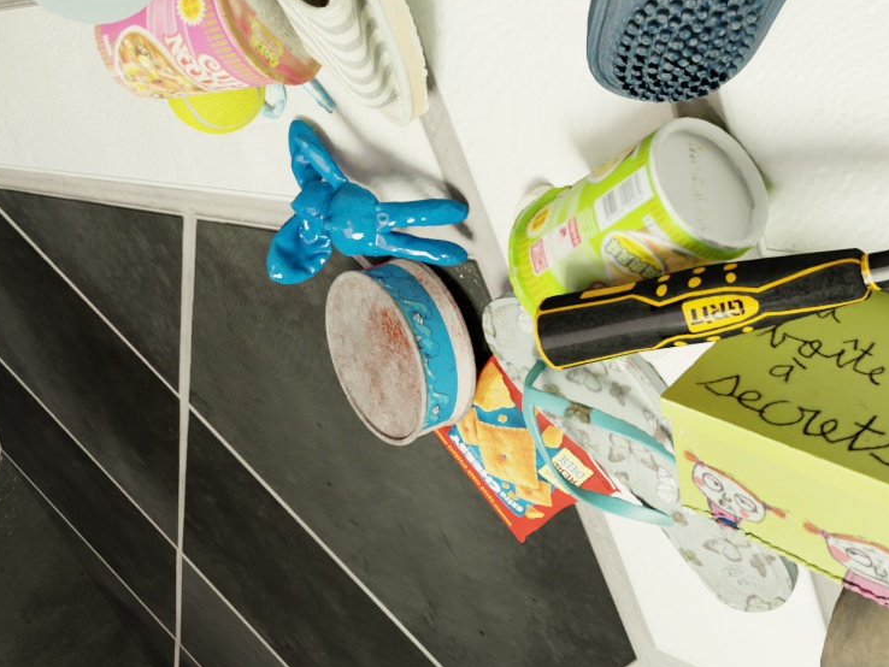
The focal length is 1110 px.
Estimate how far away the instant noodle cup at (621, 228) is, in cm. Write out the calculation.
Opposite edges: (506, 256), (766, 185)
True size across the line of sight ≈ 13.3 cm
Apparent size = √((766 − 506)² + (256 − 185)²) = 270 px
Distance from the camera = focal length × true size / apparent size = 1110 × 13.3 / 270 = 54.7 cm
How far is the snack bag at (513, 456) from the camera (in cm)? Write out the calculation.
Opposite edges: (490, 357), (623, 494)
True size across the line of sight ≈ 13.9 cm
Apparent size = √((623 − 490)² + (494 − 357)²) = 191 px
Distance from the camera = focal length × true size / apparent size = 1110 × 13.9 / 191 = 80.8 cm
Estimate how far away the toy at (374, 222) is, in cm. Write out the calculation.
Opposite edges: (267, 256), (468, 256)
True size across the line of sight ≈ 13.5 cm
Apparent size = 468 − 267 = 201 px
Distance from the camera = focal length × true size / apparent size = 1110 × 13.5 / 201 = 74.6 cm
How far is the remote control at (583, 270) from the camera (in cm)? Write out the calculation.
Opposite edges: (582, 179), (619, 355)
True size across the line of sight ≈ 10.6 cm
Apparent size = √((619 − 582)² + (355 − 179)²) = 180 px
Distance from the camera = focal length × true size / apparent size = 1110 × 10.6 / 180 = 65.4 cm
